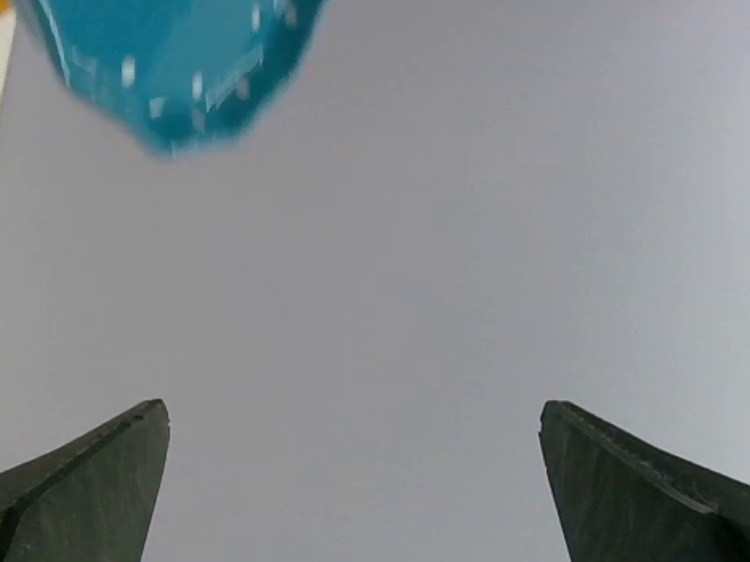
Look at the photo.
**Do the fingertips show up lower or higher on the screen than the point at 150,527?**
Higher

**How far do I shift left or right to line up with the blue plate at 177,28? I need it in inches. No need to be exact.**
Left 3 in

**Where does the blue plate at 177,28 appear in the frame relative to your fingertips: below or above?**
Above

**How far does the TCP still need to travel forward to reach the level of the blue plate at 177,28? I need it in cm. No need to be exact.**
18 cm

